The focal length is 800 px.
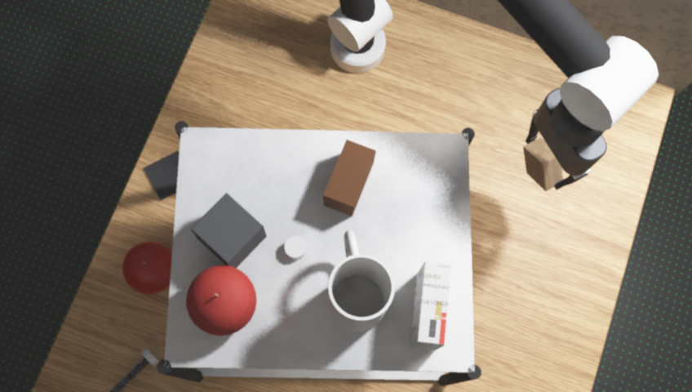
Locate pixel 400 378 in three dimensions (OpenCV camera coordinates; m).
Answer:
(0.077, 0.259, 1.141)

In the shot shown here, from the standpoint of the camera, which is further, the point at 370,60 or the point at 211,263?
the point at 370,60

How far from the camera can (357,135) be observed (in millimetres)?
982

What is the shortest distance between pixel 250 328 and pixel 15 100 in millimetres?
1441

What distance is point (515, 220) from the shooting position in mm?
1217

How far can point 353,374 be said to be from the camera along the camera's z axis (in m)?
1.14

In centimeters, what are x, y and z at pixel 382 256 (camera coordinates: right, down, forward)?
(4.3, 7.1, 94.3)

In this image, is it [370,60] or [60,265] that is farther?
[60,265]

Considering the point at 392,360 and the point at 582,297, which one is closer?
the point at 392,360

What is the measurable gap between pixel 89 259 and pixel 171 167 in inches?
34.13

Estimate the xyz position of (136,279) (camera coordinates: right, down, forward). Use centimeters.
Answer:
(-29.0, 11.6, 111.5)

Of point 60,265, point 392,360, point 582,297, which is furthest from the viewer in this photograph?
point 60,265

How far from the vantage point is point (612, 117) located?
78.6 centimetres

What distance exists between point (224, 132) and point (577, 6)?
1.819ft

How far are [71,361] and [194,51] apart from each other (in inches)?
19.92

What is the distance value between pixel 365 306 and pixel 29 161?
1.41 m

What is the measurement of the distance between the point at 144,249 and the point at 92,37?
3.908ft

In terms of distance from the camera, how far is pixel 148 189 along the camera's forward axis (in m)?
1.22

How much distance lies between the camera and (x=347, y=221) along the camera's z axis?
95.3 cm

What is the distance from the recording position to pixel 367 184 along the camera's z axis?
966 mm

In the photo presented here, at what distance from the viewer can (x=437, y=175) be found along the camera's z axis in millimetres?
971

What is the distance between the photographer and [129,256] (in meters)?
1.13

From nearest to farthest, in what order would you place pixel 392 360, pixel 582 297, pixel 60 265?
pixel 392 360
pixel 582 297
pixel 60 265
